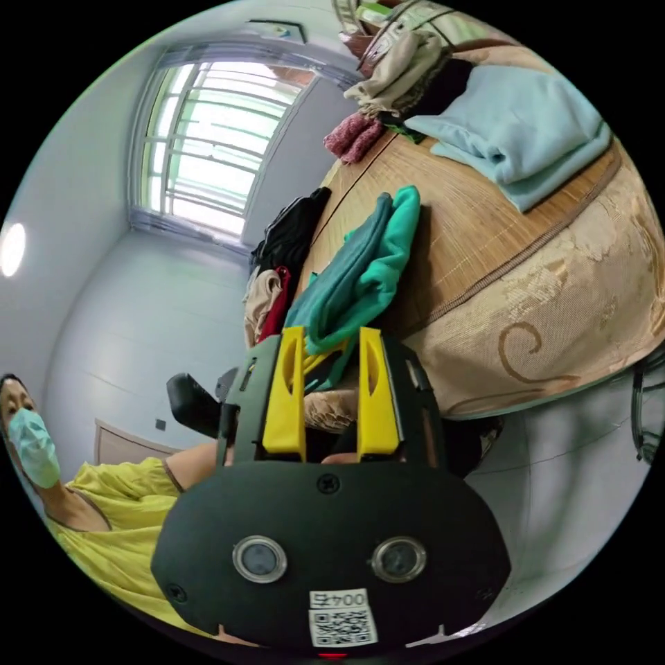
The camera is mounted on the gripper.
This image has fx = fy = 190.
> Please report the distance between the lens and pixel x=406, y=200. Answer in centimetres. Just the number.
29.7
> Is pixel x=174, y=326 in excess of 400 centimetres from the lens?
No.
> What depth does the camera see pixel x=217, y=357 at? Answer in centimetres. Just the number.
228.8
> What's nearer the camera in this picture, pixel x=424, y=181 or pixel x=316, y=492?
pixel x=316, y=492
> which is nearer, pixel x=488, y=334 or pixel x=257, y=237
pixel x=488, y=334
